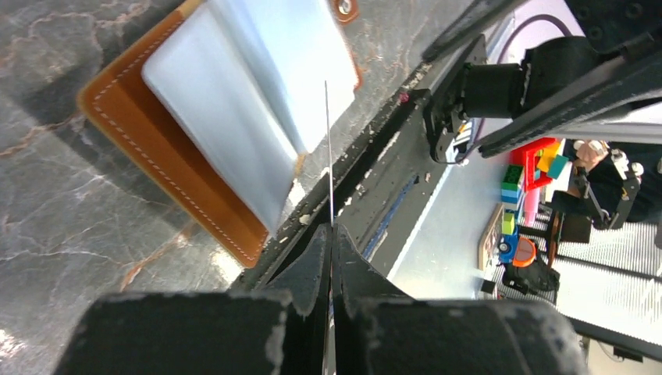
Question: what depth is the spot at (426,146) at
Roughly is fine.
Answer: 371 mm

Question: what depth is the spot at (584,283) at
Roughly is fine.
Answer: 3303 mm

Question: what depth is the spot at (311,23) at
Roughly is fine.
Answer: 184 mm

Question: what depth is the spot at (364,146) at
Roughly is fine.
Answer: 299 mm

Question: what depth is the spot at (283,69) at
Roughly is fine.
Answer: 178 mm

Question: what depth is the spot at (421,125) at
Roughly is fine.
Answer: 354 mm

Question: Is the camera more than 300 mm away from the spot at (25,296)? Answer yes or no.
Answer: no

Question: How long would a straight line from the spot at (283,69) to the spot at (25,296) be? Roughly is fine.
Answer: 143 mm

